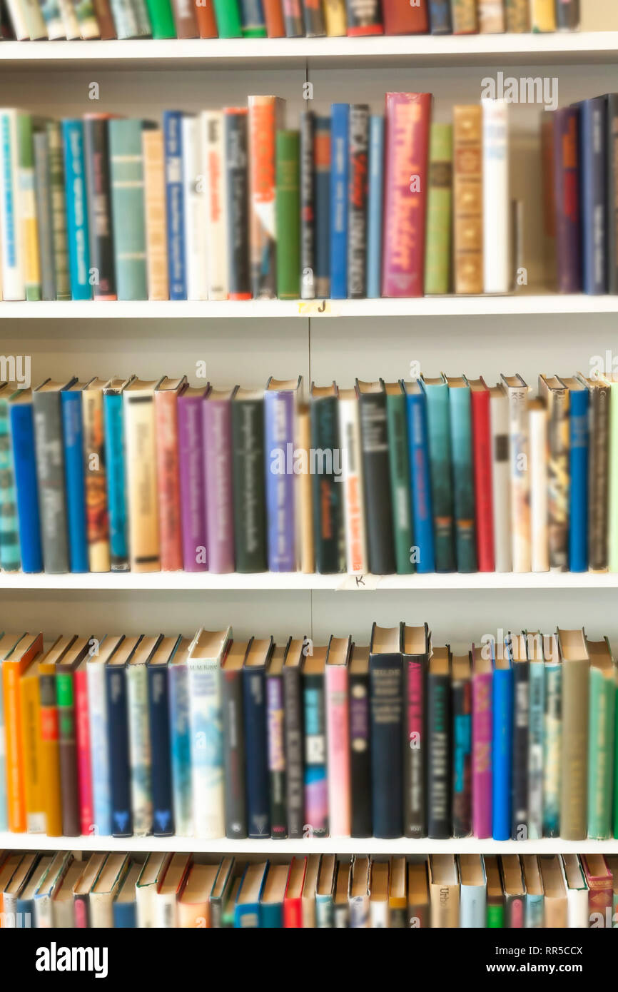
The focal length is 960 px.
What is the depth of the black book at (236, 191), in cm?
126.1
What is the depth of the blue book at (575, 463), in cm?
131.8
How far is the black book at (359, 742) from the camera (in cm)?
139.9
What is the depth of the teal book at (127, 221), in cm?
127.6
